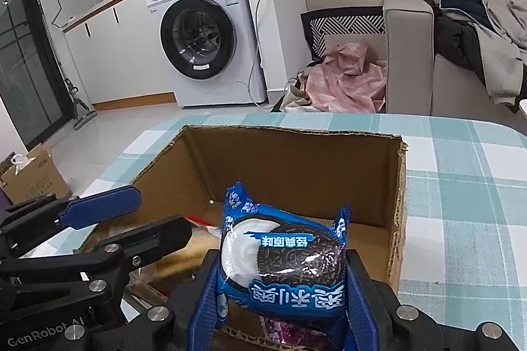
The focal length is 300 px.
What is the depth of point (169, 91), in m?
2.037
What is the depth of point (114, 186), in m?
0.448
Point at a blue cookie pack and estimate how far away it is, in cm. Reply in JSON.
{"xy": [283, 263], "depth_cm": 10.4}
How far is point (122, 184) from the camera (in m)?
0.449
